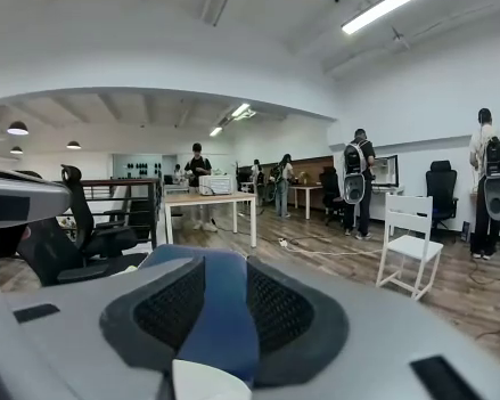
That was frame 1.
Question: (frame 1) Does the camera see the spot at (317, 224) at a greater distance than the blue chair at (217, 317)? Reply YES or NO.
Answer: YES

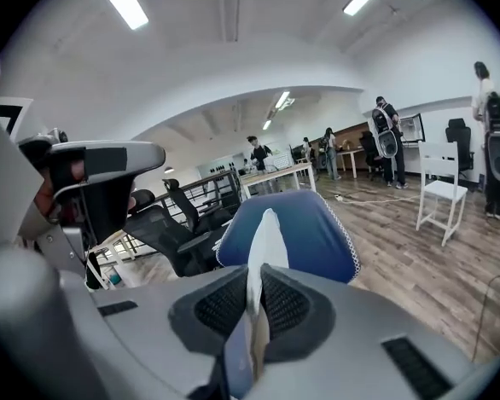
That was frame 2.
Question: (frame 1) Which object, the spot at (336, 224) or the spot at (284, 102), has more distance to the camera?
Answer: My answer is the spot at (336, 224).

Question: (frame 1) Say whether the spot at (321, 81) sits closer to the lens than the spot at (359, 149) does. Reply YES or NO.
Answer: NO

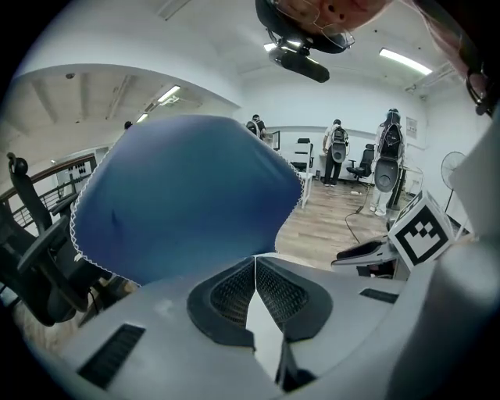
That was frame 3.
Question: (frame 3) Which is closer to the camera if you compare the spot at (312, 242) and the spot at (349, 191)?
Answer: That's the spot at (312, 242).

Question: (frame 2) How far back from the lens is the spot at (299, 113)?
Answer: Its depth is about 4.77 meters.

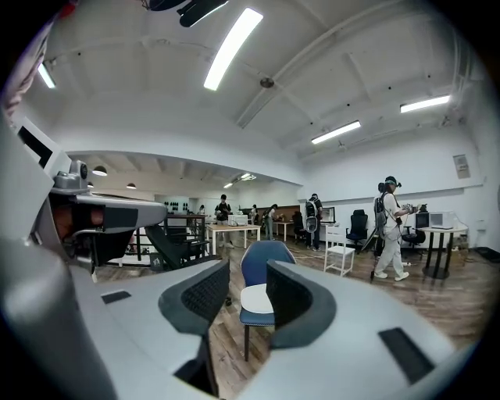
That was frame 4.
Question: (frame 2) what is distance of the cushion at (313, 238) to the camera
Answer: About 0.31 meters from the camera.

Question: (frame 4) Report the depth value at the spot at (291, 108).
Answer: The spot at (291, 108) sits about 2.16 meters away.

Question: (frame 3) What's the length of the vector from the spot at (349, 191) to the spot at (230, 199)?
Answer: 2.76 meters

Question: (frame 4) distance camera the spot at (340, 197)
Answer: 3.09 meters or so.

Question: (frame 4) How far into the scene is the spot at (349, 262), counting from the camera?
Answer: About 1.84 meters.

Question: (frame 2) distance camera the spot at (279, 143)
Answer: Around 5.73 meters.

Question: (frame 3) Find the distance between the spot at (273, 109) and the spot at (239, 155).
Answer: I'd say 3.58 meters.

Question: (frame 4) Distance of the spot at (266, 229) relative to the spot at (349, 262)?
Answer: About 3.16 meters, straight-line.

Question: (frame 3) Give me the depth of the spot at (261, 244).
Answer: It's roughly 0.31 meters from the lens.

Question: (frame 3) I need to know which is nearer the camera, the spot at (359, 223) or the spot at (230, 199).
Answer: Going with the spot at (230, 199).

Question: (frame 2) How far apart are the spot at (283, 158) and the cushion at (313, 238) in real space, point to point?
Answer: I'd say 1.92 meters.

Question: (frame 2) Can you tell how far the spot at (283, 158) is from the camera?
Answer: Roughly 2.02 meters.

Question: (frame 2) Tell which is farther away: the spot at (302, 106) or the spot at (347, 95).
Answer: The spot at (302, 106) is deeper.

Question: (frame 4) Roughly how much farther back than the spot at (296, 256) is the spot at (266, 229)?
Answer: Looks like 2.10 meters.

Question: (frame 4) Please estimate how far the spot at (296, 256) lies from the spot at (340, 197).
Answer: Just about 2.25 meters.

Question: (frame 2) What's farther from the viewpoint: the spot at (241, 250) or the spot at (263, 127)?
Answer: That's the spot at (263, 127).

